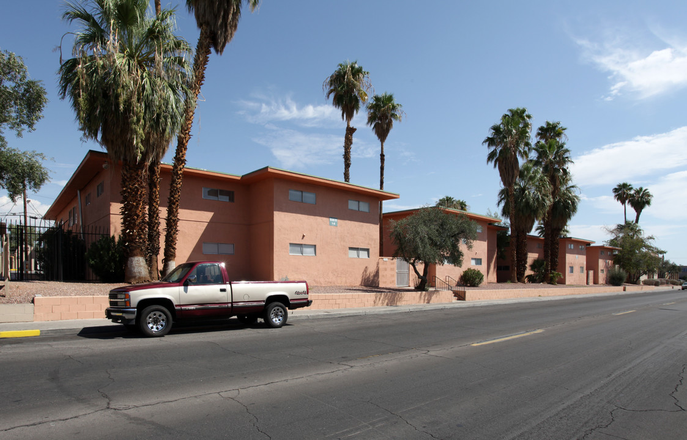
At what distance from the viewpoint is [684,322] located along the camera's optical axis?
634 inches

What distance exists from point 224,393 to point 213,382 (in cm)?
61

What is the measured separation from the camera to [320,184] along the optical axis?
2411 centimetres

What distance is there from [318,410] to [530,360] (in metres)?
5.12

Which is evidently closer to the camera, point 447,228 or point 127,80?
point 127,80

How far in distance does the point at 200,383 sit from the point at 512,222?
119 ft

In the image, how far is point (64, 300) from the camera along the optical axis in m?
11.9

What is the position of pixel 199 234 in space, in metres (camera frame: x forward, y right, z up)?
(22.25, -7.46, -0.74)

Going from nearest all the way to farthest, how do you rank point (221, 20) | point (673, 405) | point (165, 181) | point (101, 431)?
1. point (101, 431)
2. point (673, 405)
3. point (221, 20)
4. point (165, 181)

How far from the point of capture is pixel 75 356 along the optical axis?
25.6ft

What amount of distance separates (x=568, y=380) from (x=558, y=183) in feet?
128

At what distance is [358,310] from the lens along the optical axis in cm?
1722

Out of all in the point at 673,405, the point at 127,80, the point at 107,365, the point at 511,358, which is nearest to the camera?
the point at 673,405

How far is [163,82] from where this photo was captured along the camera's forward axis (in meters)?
15.9

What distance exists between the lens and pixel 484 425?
489 cm

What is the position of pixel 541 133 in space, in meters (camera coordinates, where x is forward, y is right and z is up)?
(44.19, 20.26, 8.88)

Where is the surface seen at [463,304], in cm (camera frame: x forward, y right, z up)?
(2280, 634, -448)

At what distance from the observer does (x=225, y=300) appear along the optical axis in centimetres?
1099

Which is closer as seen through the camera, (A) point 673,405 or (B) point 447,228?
(A) point 673,405

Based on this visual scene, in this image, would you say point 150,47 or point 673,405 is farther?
point 150,47

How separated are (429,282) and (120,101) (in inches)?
880

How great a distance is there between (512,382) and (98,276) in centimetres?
1712

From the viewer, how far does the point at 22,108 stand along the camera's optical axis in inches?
720
